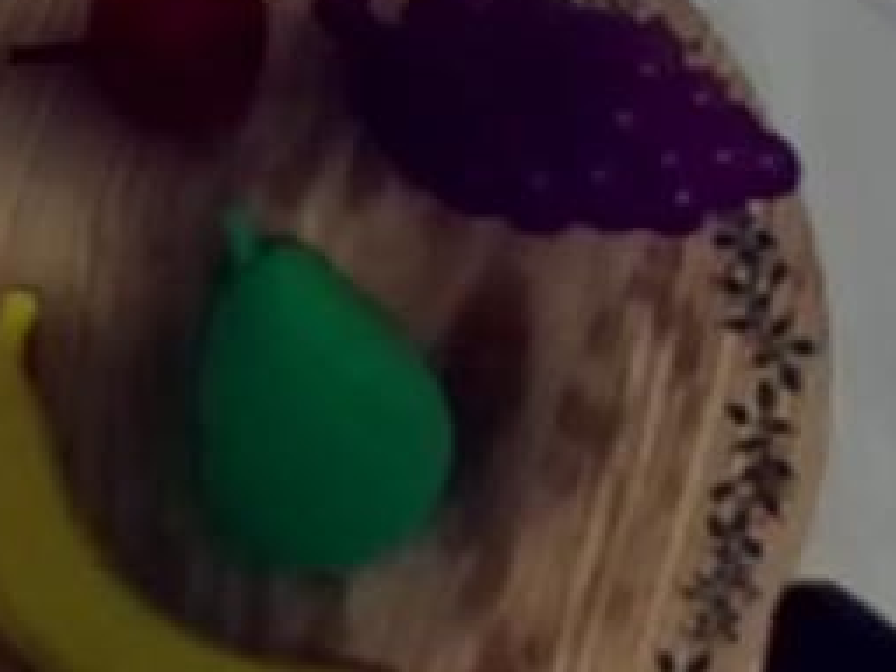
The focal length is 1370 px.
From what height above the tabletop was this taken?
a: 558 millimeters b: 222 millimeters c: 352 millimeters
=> c
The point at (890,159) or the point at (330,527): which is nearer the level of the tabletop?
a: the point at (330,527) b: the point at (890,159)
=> b
